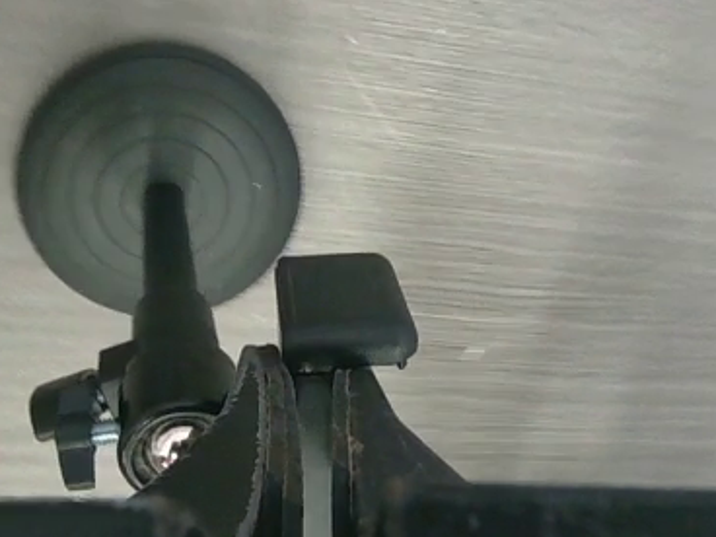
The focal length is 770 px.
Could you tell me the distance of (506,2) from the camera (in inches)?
12.36

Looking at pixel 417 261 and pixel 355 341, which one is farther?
pixel 417 261

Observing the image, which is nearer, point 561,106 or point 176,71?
point 176,71

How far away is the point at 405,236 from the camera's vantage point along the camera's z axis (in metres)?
0.347

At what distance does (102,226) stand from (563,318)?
0.226 meters

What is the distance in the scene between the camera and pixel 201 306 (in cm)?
20.5

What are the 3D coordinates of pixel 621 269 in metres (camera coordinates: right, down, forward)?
(0.131, 0.001, 0.383)

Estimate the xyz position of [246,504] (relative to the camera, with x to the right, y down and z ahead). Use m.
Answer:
(-0.011, 0.024, 0.077)

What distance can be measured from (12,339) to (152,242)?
118 millimetres

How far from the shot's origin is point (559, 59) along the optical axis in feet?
1.081

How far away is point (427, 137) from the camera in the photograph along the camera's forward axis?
12.98 inches

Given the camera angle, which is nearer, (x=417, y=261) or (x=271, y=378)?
(x=271, y=378)

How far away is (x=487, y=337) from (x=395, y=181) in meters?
0.098

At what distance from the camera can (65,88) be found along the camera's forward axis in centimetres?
28.6

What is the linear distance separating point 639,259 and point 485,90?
0.408 feet

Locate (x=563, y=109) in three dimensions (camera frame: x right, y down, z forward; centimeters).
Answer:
(9.0, -7.0, 34.0)

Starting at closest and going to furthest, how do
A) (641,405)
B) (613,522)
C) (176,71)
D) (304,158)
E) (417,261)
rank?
(613,522) → (176,71) → (304,158) → (417,261) → (641,405)

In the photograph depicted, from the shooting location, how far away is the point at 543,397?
0.406m

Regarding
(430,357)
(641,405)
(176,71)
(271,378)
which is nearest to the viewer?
(271,378)

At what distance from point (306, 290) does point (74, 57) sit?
190 millimetres

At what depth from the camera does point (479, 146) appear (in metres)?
0.337

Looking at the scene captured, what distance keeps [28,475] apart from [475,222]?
0.790 ft

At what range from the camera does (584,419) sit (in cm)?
41.9
